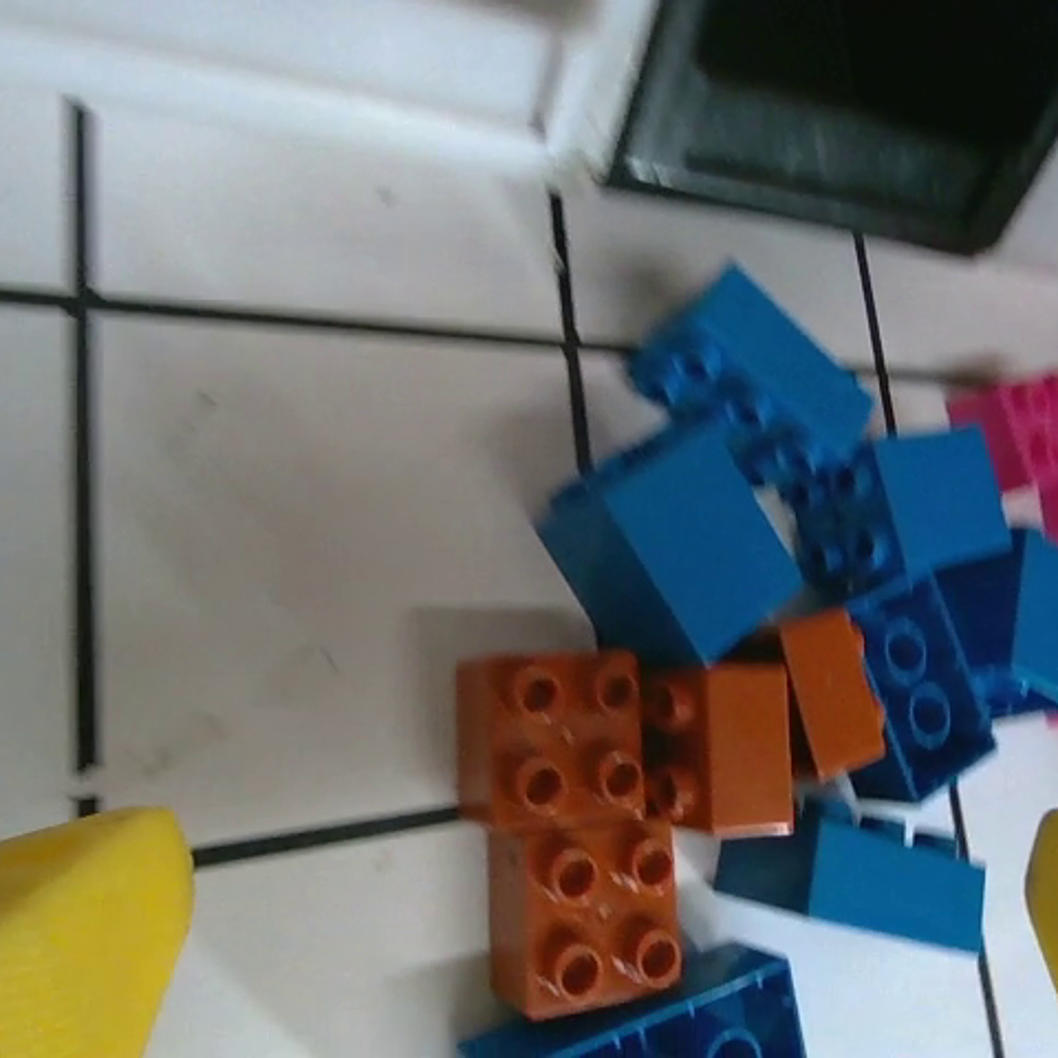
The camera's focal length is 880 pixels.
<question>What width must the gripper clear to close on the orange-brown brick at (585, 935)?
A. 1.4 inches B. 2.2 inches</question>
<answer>A</answer>
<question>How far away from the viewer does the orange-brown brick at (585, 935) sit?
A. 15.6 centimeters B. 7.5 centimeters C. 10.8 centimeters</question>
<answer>A</answer>
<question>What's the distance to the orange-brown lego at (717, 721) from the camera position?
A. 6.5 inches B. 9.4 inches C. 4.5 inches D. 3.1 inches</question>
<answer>A</answer>
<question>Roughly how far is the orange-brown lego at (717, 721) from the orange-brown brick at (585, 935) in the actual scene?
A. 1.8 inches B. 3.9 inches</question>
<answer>A</answer>
